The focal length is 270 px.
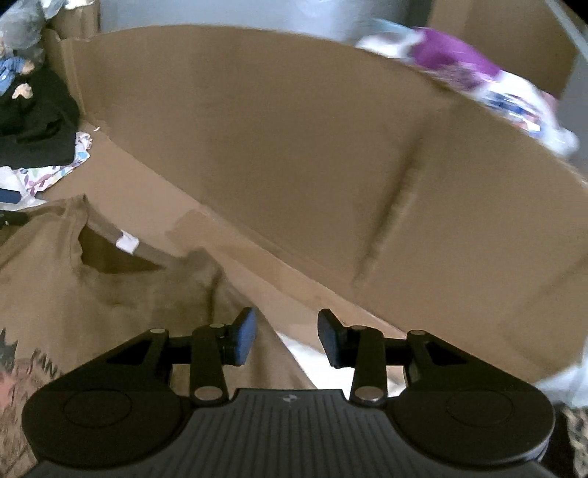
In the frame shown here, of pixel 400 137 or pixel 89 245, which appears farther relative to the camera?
pixel 89 245

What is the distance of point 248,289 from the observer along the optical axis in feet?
0.863

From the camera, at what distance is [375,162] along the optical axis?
0.139 meters

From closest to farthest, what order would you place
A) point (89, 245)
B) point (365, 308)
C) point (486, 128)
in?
1. point (486, 128)
2. point (365, 308)
3. point (89, 245)

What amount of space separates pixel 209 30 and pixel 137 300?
0.230m

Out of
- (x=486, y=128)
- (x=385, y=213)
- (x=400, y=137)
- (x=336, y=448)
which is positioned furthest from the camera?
(x=385, y=213)

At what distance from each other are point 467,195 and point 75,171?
20.49 inches

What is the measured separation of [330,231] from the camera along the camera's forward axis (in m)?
0.192

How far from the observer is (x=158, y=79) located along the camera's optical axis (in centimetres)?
20.6

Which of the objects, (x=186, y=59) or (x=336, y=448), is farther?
(x=186, y=59)

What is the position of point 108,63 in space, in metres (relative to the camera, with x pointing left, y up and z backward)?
(0.247, 0.250, -0.240)

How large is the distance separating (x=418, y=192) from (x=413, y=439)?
4.75 inches

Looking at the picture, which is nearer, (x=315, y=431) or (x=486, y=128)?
(x=315, y=431)

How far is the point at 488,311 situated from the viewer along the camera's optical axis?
0.138m

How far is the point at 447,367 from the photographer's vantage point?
63 millimetres

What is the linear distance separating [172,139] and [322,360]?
0.262 meters

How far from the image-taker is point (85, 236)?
0.871ft

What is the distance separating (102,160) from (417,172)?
468 mm

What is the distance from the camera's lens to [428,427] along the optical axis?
0.043 meters

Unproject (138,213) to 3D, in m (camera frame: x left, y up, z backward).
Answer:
(0.195, 0.045, -0.307)

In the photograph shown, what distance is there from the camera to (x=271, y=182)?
0.200 metres

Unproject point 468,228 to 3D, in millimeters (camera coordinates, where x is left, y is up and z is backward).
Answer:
(-92, 11, -122)

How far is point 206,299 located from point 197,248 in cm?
6.7
